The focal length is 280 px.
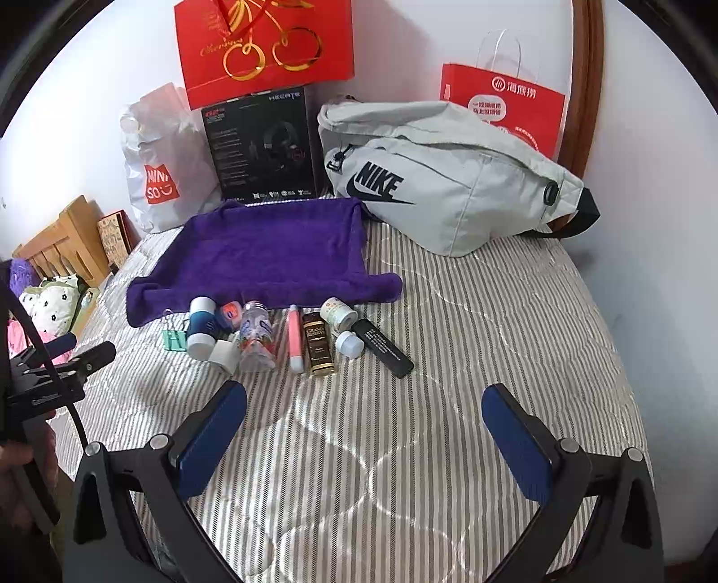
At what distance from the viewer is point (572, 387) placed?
0.241m

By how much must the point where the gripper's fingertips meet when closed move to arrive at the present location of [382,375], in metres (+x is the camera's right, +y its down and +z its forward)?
(0.016, 0.034, 0.141)

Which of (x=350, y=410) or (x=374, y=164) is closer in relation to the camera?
(x=350, y=410)

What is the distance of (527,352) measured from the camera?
0.277 m

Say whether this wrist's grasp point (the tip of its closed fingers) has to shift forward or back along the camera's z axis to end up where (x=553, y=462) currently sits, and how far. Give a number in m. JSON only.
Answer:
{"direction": "back", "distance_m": 0.073}

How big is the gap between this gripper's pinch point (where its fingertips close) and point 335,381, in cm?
14.7

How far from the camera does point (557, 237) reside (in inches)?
15.25

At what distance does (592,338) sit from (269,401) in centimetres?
41.0

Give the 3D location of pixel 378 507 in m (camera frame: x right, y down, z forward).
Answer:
(0.011, 0.169, 0.184)

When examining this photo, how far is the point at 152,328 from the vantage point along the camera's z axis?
31.5 cm

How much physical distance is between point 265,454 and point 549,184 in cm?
45.0

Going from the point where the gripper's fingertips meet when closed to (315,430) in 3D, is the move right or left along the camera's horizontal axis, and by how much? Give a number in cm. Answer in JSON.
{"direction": "left", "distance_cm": 4.7}

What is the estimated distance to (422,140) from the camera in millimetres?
334

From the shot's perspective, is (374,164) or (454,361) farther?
(374,164)

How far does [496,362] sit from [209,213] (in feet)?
1.715

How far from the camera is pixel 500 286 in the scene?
0.347 m

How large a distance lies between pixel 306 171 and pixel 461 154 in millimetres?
305

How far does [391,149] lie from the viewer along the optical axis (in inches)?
14.45

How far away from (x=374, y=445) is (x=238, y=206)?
46.1cm

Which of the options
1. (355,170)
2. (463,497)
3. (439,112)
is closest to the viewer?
(463,497)

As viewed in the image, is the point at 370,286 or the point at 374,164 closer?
the point at 370,286

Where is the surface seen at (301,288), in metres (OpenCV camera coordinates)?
(-0.072, -0.019, 0.304)

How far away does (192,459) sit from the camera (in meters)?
0.062

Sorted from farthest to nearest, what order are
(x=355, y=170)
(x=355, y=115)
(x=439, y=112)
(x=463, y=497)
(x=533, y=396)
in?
1. (x=355, y=170)
2. (x=355, y=115)
3. (x=439, y=112)
4. (x=533, y=396)
5. (x=463, y=497)

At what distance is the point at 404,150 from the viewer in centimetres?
35.0

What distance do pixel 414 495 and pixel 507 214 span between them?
1.088 ft

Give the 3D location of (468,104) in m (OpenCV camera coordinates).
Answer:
(0.172, -0.335, 0.347)
